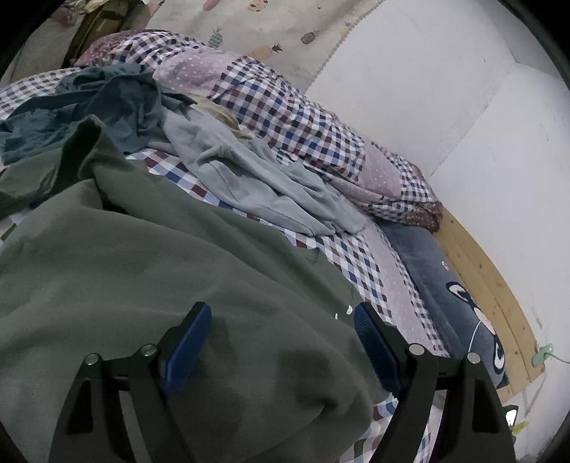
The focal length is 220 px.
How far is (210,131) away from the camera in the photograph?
362mm

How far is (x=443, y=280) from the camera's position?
0.712 meters

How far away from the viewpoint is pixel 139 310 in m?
0.103

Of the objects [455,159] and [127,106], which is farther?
[455,159]

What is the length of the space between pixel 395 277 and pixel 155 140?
2.582 ft

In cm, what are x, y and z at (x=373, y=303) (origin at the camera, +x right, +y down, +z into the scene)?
(20.7, 12.7, 44.9)

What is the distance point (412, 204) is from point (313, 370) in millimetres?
1050

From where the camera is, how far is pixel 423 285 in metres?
0.750

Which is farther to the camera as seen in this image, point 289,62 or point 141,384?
point 289,62

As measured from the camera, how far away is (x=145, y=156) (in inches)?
11.16

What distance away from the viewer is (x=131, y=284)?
0.111 m

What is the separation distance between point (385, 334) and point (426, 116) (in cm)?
158.0

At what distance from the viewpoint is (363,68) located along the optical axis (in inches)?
33.86

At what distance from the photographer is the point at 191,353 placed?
3.05 inches

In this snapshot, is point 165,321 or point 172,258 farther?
point 172,258

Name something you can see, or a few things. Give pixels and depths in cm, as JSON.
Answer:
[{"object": "green garment", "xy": [142, 270], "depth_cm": 12.0}]

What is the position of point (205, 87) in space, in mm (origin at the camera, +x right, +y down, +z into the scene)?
(-245, -522, 544)

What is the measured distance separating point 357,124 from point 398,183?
48.9 centimetres
